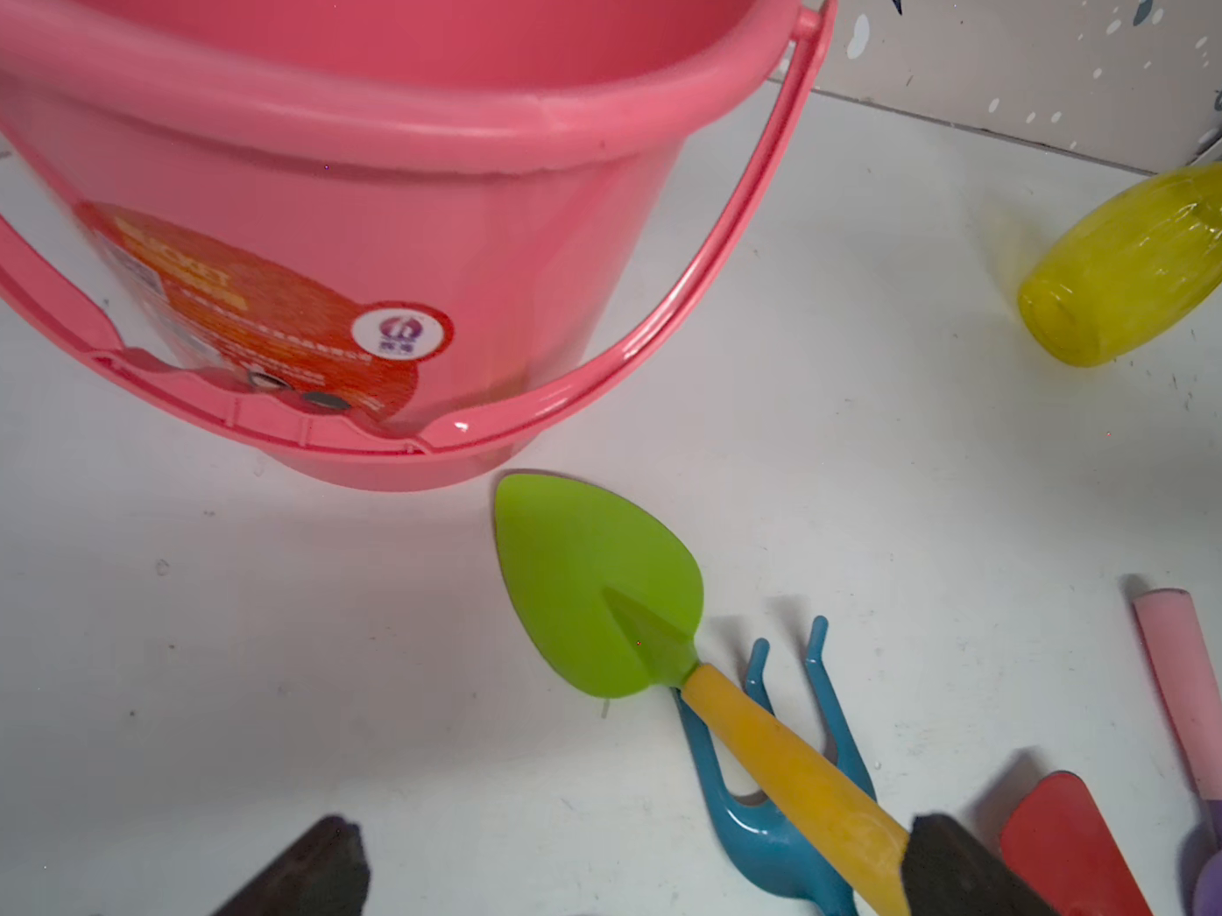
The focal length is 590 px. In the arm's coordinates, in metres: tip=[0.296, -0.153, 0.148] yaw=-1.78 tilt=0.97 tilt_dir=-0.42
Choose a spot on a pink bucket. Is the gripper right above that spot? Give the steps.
Pink bucket: pixel (359, 182)
Spot straight below the gripper: (523, 830)
Offset right in the image ~ -0.058 m
Offset up in the image ~ 0.094 m
Image right, in the arm's axes = (cos(yaw), sin(yaw)) = (cos(-1.78), sin(-1.78)) = (-0.208, -0.978)
Image up, in the arm's axes = (-sin(yaw), cos(yaw)) = (0.978, -0.208)
Move = offset right * image right + offset up * image up = -0.058 * (-0.208, -0.978) + 0.094 * (0.978, -0.208) = (0.104, 0.037) m
New position = tip + move = (0.296, -0.153) + (0.104, 0.037) = (0.400, -0.116) m
Length of the move = sqrt(0.104**2 + 0.037**2) = 0.110 m
Lined up (within 0.02 m)? 0.110 >= 0.02, so no
